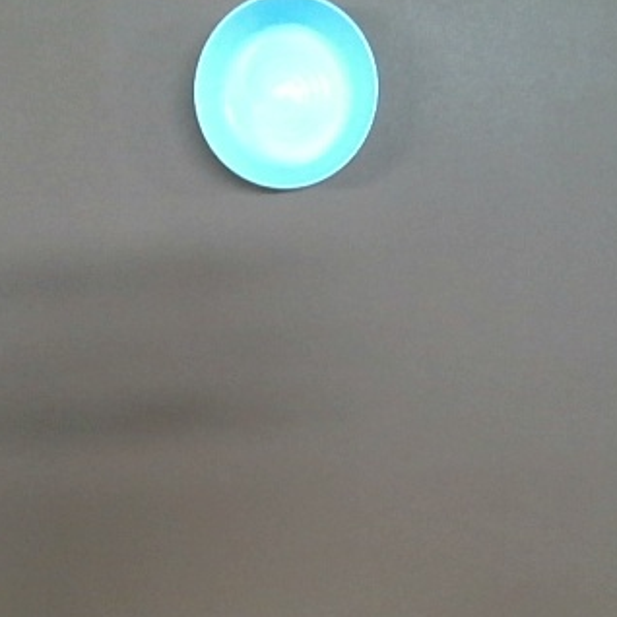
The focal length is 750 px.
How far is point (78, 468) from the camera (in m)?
0.619
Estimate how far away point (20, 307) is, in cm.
57.7
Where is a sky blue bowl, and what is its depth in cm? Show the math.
Position in the image: (288, 68)
Edge pixels: (194, 90), (377, 90)
Span in the image = 377 - 194 = 183 px
Real span ≈ 12.0 cm
Distance from the camera = focal length · real span / span in the image = 750 · 12.0 / 183 = 49.2 cm
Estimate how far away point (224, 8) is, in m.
0.506
